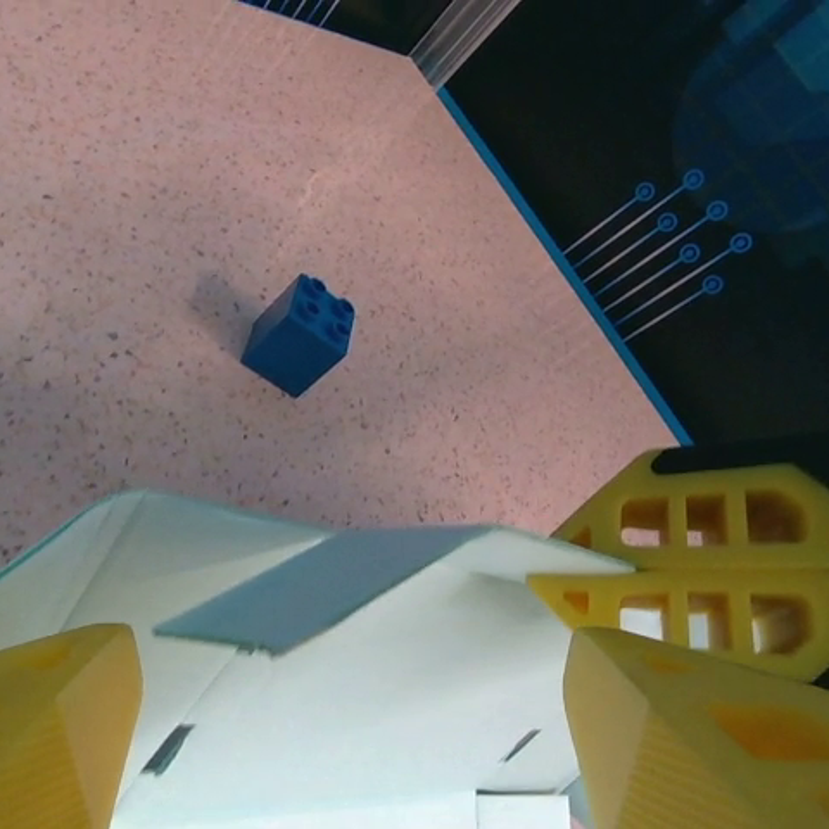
The straight-line distance between the gripper tips and the small dark blue studded cube is 20.6cm.
